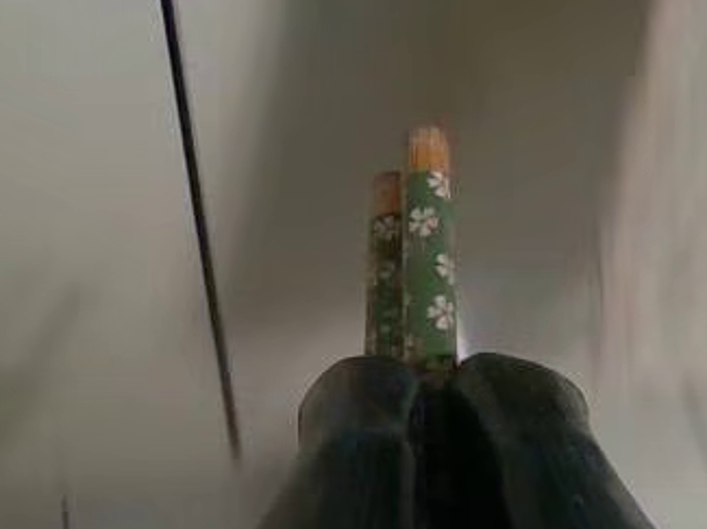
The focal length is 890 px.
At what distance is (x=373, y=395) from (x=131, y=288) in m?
0.31

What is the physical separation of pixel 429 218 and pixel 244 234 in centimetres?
23.6

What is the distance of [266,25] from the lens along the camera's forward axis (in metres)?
0.25

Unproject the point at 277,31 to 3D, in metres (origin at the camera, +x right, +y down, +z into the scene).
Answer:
(-0.021, -0.065, 0.250)

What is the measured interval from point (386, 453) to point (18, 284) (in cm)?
31.2

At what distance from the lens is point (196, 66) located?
0.845 ft

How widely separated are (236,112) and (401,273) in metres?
0.17

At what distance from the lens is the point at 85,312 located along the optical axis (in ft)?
1.26

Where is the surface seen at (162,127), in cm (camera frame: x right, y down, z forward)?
(-6.0, -4.3, 27.9)

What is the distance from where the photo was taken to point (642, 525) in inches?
2.63

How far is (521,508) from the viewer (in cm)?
6.7

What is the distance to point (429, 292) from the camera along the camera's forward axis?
0.368 feet

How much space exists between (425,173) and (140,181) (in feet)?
0.65

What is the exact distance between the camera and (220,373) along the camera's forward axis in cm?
48.4

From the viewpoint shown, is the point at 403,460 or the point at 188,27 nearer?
the point at 403,460

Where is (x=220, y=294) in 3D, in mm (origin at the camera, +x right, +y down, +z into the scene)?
(-60, 14, 395)

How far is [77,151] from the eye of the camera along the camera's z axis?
28.2 cm

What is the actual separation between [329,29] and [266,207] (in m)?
0.10

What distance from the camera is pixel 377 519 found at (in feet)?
0.21
